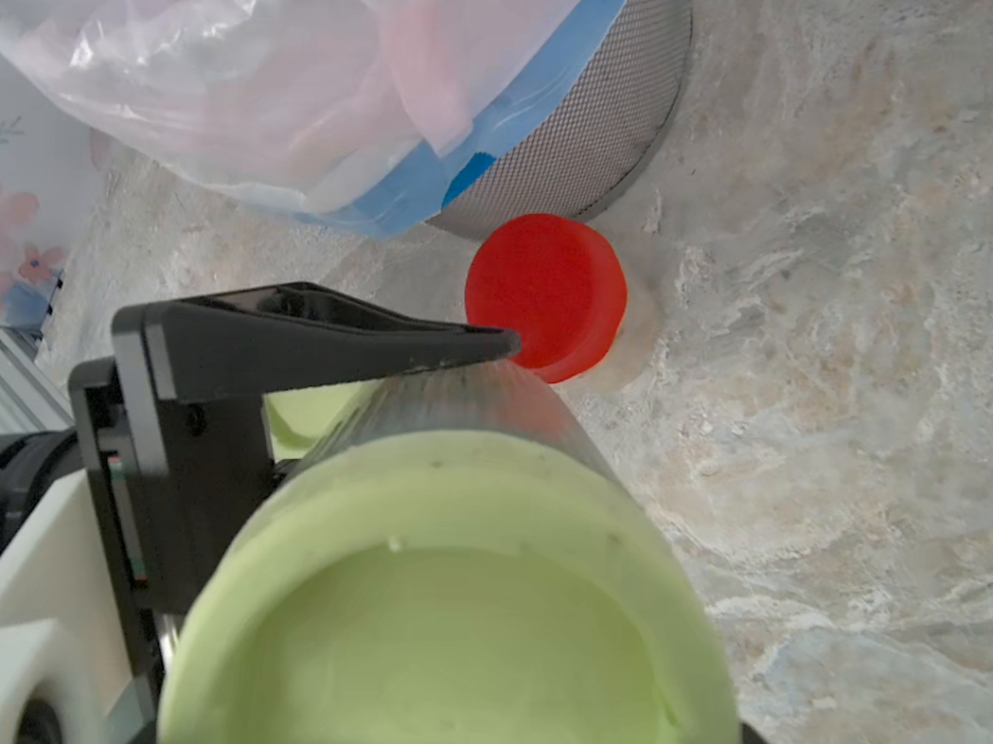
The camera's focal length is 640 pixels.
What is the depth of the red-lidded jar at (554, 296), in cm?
28.6
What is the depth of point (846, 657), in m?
0.33
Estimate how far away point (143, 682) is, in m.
0.15
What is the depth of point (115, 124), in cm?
20.2
